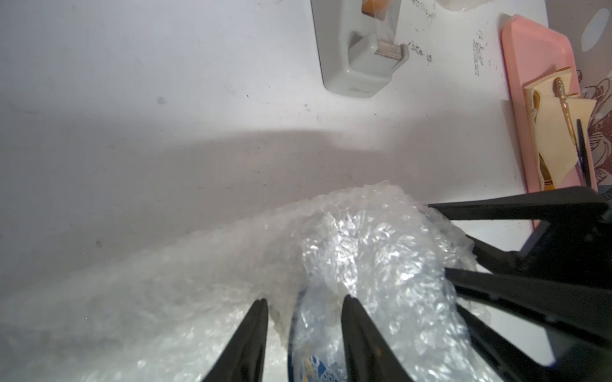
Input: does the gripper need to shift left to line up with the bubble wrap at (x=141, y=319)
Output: yes
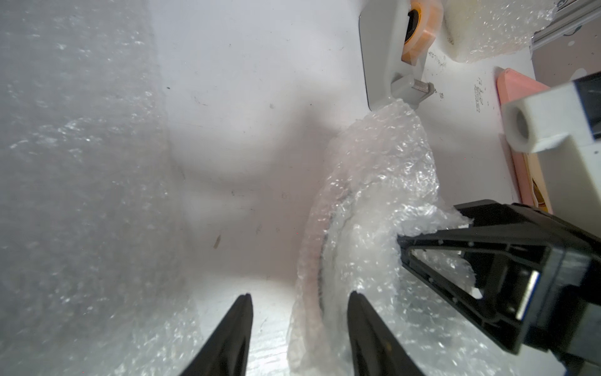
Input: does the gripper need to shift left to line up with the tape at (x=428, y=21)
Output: no
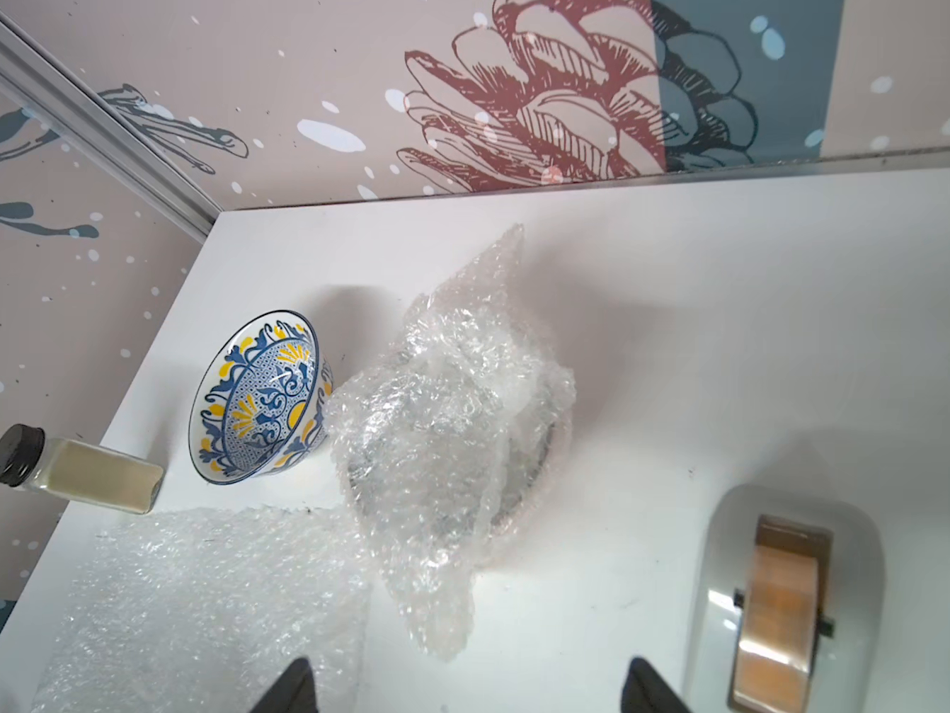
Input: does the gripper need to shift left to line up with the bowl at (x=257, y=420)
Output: yes
